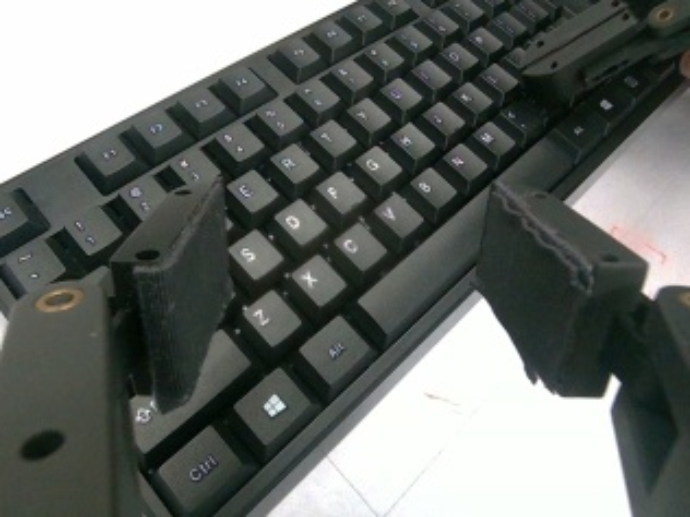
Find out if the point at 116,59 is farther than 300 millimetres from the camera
no
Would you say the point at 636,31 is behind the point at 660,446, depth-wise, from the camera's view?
yes
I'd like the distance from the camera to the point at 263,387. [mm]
It's 131 millimetres away.
